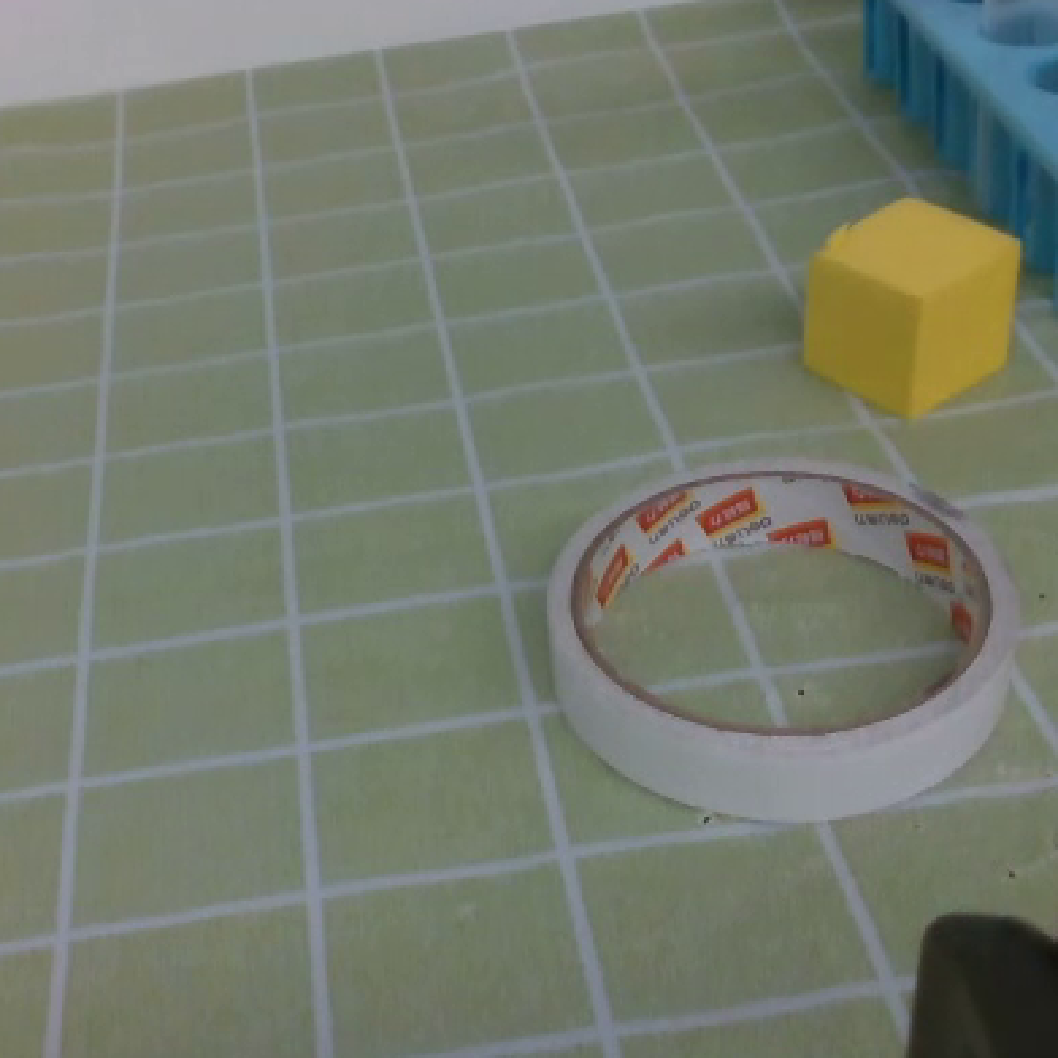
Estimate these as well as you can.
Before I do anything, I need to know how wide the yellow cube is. 53 millimeters
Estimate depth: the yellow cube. 403 millimeters
